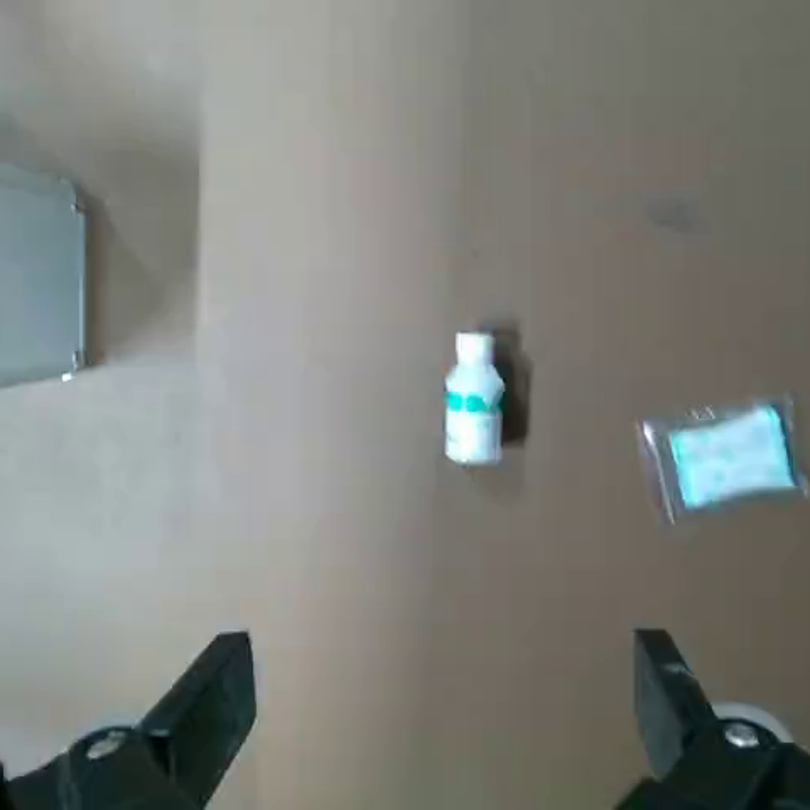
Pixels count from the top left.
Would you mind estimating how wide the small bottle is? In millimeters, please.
42
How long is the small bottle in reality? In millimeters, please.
102
